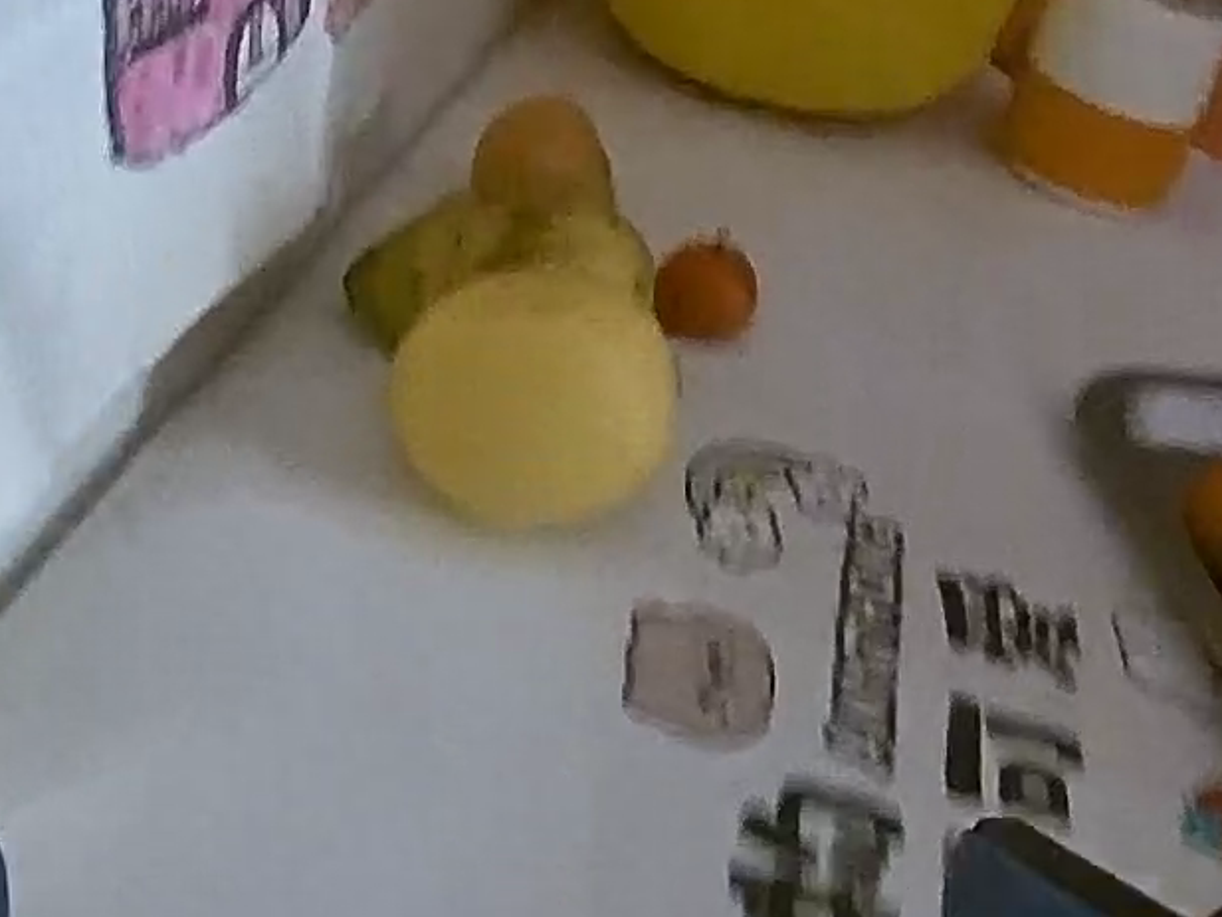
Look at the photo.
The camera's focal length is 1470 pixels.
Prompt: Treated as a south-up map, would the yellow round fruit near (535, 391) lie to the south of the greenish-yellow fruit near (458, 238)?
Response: No.

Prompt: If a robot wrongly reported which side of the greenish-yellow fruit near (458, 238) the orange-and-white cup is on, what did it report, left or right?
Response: Left.

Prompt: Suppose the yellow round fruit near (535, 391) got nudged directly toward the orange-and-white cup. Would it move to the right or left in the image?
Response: Right.

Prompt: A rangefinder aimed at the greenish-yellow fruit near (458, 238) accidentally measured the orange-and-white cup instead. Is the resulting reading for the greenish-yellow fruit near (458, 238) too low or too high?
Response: Too high.

